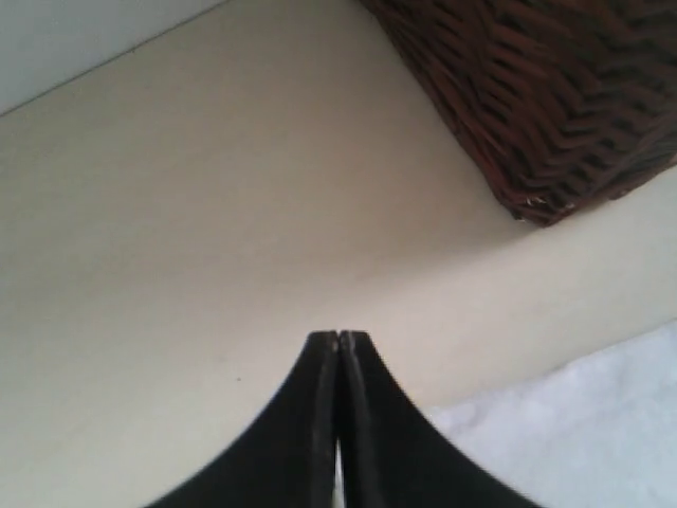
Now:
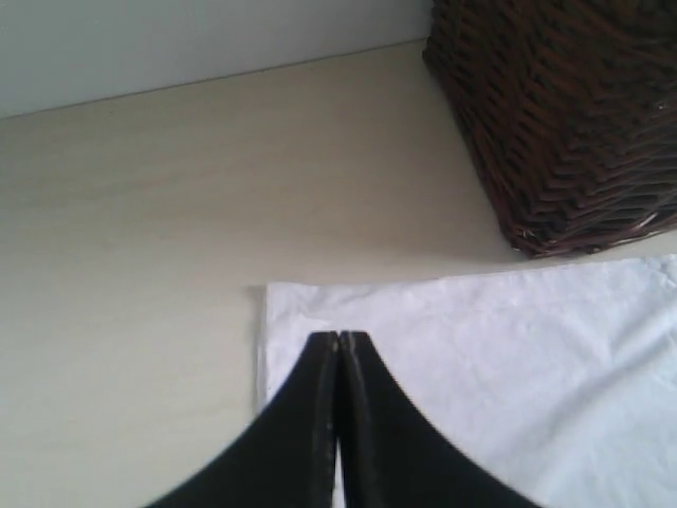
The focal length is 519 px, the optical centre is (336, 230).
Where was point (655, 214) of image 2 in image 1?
out of view
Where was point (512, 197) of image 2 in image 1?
[502, 155]
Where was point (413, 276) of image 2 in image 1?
[396, 289]
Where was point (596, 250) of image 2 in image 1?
[623, 192]
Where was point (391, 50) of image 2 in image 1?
out of view
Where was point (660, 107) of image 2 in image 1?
out of view
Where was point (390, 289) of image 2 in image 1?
[372, 315]
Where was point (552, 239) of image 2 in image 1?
[569, 203]
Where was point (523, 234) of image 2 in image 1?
[527, 202]
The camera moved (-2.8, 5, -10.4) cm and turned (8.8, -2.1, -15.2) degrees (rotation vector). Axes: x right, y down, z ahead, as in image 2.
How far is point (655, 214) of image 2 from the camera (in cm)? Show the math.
Match in image 1: out of view, so can't triangulate
Depth by eye ≈ 34.5 cm
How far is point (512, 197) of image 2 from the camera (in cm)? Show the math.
Match in image 1: (502, 155)
Lens distortion: small
Without the rotation = (502, 155) rotated by (-8.8, 2.1, 15.2) degrees = (526, 283)
Shift in y = 283 - 197 = 86 px
Pixels from centre = 283 - 230 = 53 px
Depth = (focal length · move down - pixels from centre · move ahead) / shift = (519 · 5 - 53 · (-10.4)) / 86 = (2595 - (-551.2)) / 86 = 3146.2 / 86 = 36.6 cm
